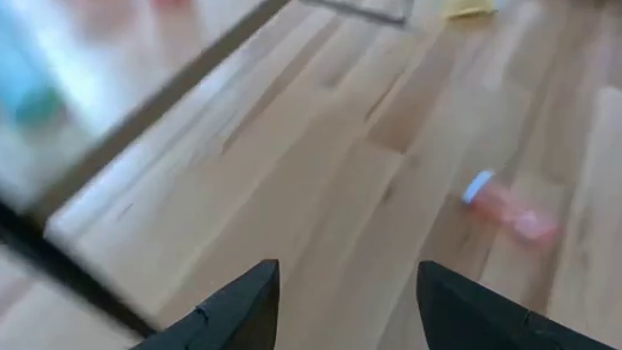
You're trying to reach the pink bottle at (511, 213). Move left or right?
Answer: Right.
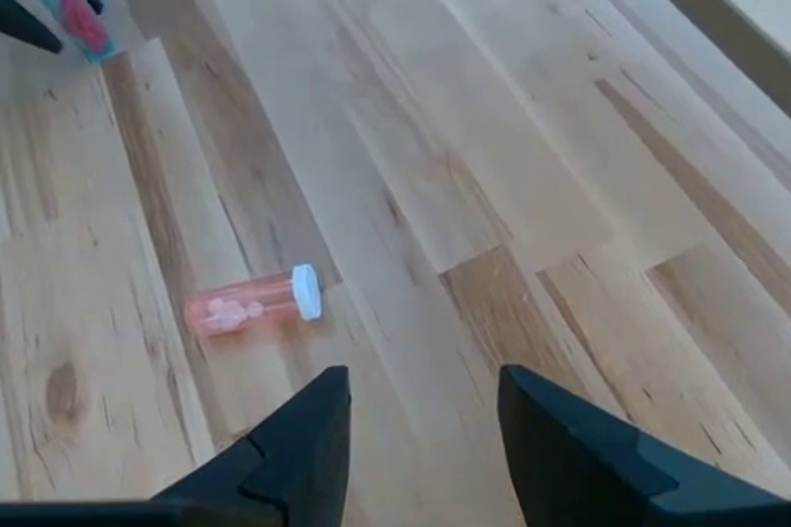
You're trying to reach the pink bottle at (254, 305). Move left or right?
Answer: Left.
